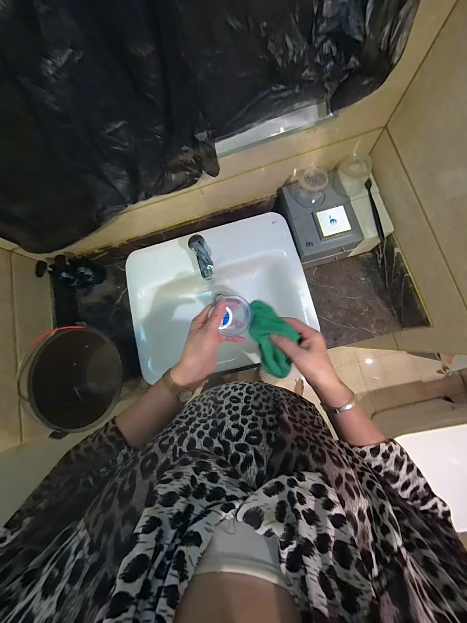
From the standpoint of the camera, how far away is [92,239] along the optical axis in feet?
2.205

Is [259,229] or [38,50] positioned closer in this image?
[38,50]

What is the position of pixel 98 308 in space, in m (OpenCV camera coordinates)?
(-0.505, -0.009, 0.811)

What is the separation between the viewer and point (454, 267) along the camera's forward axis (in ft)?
1.560

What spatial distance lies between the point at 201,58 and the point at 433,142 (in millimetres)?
483

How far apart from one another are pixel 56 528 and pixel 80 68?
0.546m

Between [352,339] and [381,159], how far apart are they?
0.516 m

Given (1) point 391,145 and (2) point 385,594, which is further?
(1) point 391,145

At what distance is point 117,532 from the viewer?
0.166 m

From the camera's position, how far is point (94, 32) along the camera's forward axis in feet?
0.886

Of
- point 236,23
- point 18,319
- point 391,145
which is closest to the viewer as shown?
point 236,23

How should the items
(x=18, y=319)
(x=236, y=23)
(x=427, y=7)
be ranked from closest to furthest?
1. (x=236, y=23)
2. (x=427, y=7)
3. (x=18, y=319)

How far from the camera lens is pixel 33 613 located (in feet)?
0.437

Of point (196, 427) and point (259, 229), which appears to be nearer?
point (196, 427)

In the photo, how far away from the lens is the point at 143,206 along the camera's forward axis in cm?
59.4

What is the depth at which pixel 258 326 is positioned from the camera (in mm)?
389

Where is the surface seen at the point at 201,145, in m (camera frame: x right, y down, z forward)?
(-0.067, -0.340, 0.443)

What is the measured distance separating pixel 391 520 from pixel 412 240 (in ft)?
2.019

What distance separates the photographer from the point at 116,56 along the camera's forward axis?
0.952 feet

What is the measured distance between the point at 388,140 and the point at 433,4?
22.6 centimetres

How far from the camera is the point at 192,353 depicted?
1.100 ft

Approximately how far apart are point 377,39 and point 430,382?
1.465 metres

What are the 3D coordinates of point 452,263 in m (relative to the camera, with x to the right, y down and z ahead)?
(0.484, -0.106, 0.479)
